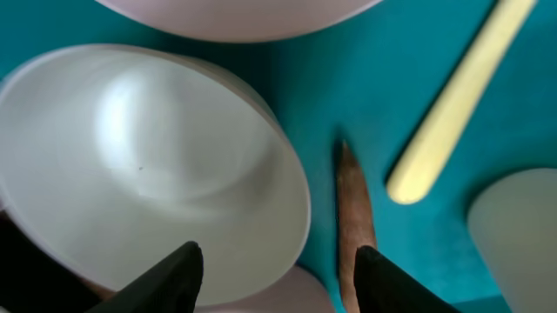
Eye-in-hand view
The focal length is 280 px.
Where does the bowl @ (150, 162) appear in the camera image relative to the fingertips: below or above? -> above
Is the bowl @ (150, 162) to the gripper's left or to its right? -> left
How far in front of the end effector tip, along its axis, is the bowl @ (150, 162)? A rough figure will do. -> 6 cm
